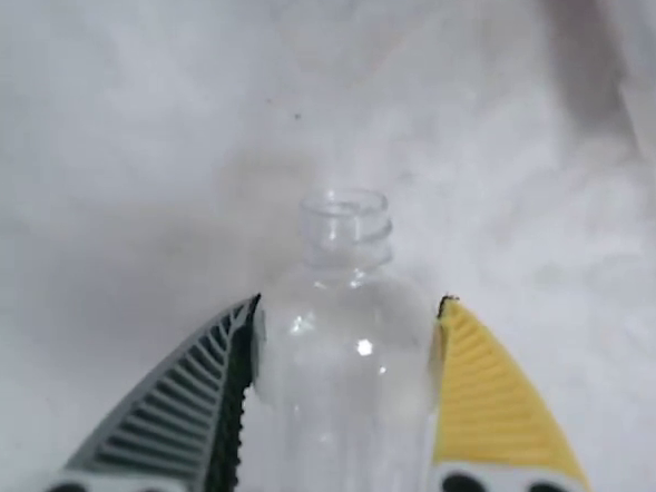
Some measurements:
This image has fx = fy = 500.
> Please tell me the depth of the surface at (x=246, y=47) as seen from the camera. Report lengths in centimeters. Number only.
11.4
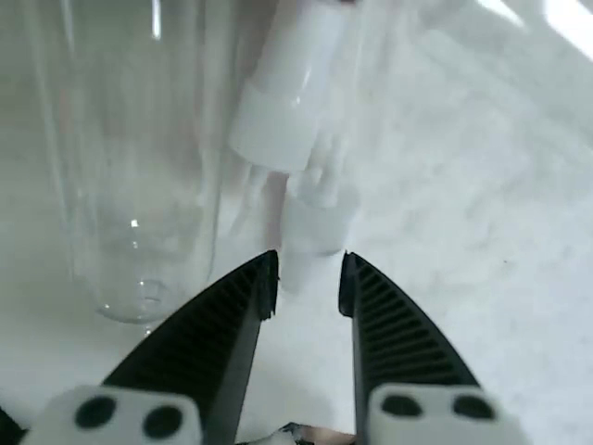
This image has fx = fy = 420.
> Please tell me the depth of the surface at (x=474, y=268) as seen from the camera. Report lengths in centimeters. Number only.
15.1
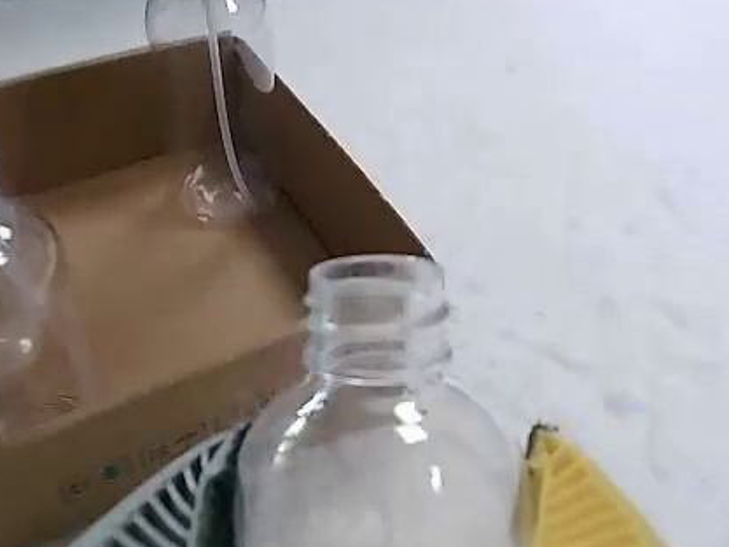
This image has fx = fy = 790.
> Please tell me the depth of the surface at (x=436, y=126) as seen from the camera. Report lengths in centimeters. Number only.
35.7
